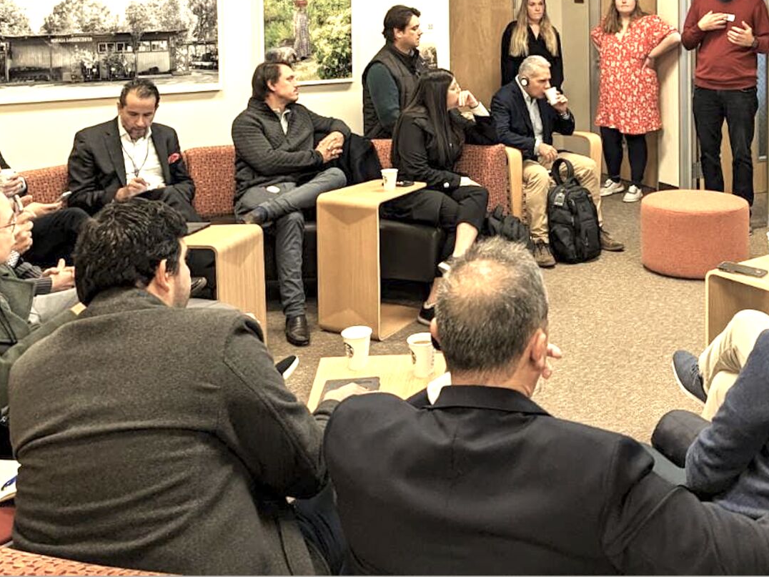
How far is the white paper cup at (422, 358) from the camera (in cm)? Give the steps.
Edges: (418, 332), (427, 378)
Real span ≈ 13.7 cm
Span in the image = √((427 - 418)² + (378 - 332)²) = 47 px
Focal length ≈ 1260 px
Distance = focal length × real span / span in the image = 1260 × 13.7 / 47 = 367.3 cm
